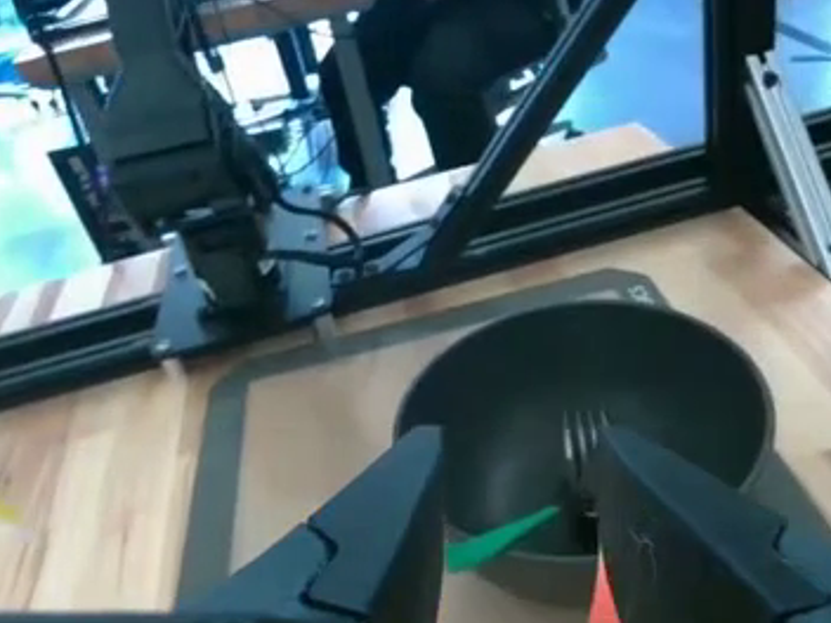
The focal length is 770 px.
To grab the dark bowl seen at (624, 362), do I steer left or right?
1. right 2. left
1
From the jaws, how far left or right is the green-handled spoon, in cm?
0.6 cm to the left
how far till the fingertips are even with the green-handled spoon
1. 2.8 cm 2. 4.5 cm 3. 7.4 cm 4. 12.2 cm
4
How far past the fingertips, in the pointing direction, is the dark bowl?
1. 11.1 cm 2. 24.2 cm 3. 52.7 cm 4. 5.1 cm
2
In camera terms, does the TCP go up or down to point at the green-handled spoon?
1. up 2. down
2
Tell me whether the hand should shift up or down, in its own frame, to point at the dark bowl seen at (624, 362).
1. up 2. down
2
